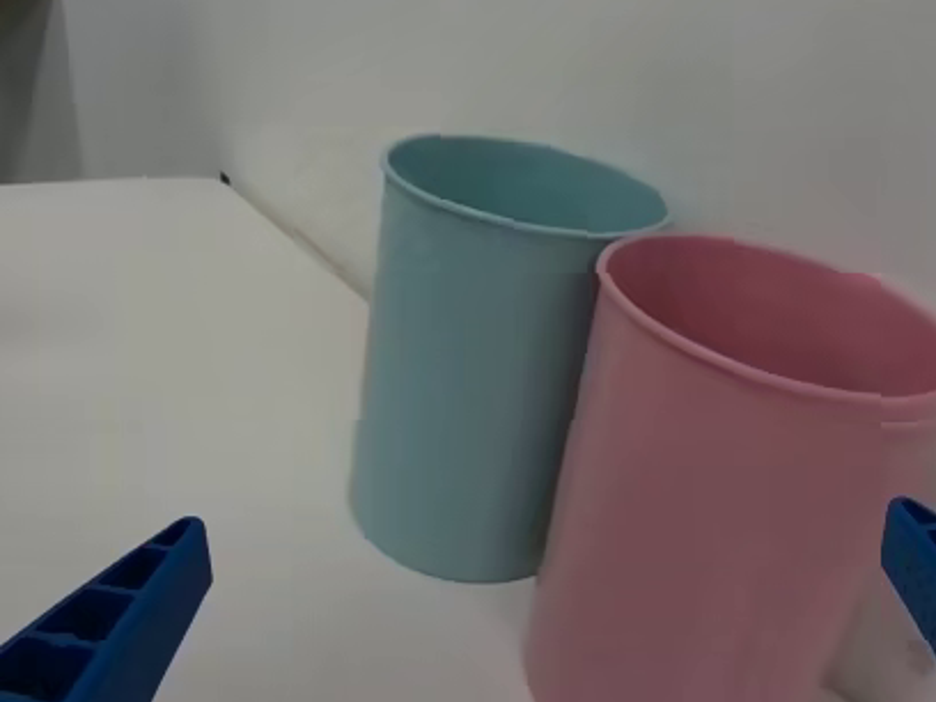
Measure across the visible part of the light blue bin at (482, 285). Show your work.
True size ≈ 26.4 cm
Edges: (485, 580), (529, 146)
Size in pixels = √((529 − 485)² + (580 − 146)²) = 436 px
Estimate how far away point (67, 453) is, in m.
0.547
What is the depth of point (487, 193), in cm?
58.0
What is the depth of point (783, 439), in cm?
33.5
